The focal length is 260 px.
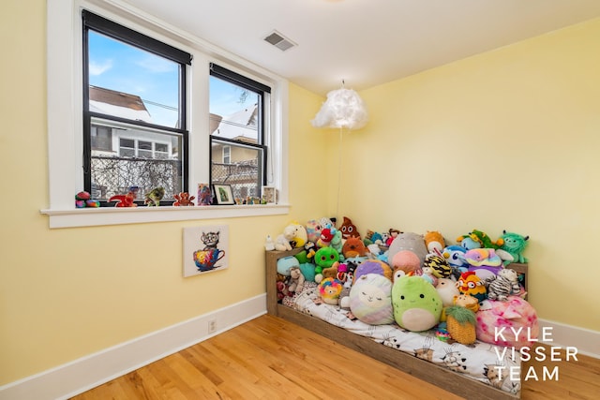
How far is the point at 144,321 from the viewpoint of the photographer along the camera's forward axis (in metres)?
1.85

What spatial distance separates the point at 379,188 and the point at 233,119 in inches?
70.9

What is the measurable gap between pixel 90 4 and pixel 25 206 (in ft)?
4.42

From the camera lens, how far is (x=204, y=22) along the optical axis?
1944 mm

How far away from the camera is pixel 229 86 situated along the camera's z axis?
2.57 m

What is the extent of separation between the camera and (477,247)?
2258 millimetres

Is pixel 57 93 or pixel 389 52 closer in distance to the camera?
pixel 57 93

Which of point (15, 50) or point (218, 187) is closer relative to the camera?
point (15, 50)

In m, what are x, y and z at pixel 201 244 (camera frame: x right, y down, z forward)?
(-0.82, 0.36, 2.14)

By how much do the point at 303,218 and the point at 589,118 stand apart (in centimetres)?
260

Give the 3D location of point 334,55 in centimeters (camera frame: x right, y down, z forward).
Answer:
(31, -133, 238)

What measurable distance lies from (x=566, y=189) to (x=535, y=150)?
377 mm

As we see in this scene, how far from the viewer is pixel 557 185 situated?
2068mm

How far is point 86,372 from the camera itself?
1590 millimetres

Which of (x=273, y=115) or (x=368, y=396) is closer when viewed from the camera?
(x=368, y=396)

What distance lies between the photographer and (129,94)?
6.44 feet

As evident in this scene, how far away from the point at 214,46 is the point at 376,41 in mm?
1387

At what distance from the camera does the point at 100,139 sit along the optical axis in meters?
1.81

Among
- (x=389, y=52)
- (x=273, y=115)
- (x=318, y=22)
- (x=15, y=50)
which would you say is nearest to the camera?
(x=15, y=50)

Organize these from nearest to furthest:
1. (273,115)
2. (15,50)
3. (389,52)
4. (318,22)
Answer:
(15,50)
(318,22)
(389,52)
(273,115)

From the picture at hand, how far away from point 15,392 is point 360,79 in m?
3.56

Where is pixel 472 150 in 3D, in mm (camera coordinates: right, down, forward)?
(1632, -469, 2441)

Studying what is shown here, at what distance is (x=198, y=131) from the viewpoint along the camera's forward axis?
2223mm
